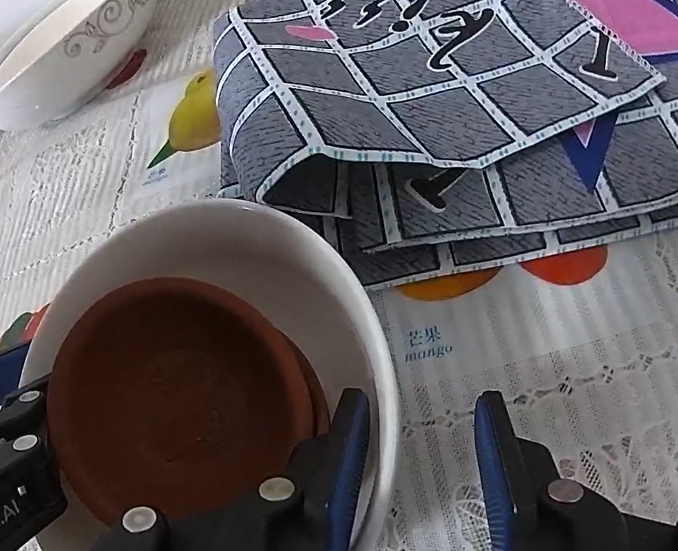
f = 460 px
What is the distance between the camera and point (491, 429)? In cm, please. No need to be exact. Tell me briefly. -> Looking through the camera, point (491, 429) is about 9 centimeters away.
I'd like the distance from the camera to point (333, 18). In cm, please. No need to be exact. Tell me briefly. -> Along the camera's viewing axis, point (333, 18) is 20 centimeters out.
I'd like to know which is nearer the camera: point (540, 39) or point (648, 429). Tell me briefly. -> Of point (540, 39) and point (648, 429), the camera is closer to point (648, 429).
